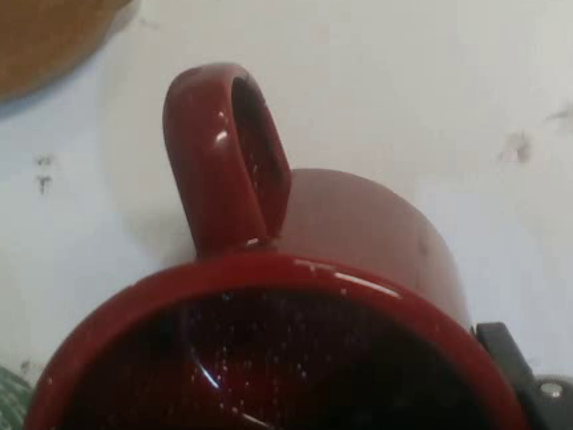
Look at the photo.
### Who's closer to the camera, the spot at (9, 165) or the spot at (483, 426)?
the spot at (483, 426)

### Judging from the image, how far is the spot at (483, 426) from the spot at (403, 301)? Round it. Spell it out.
one inch

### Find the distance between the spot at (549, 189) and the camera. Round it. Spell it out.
eleven inches

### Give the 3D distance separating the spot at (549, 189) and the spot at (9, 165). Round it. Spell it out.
eight inches

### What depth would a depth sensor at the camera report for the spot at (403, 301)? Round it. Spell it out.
five inches

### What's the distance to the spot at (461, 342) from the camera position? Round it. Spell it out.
five inches

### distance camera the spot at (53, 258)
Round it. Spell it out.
twelve inches

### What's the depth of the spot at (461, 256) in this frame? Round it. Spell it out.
twelve inches

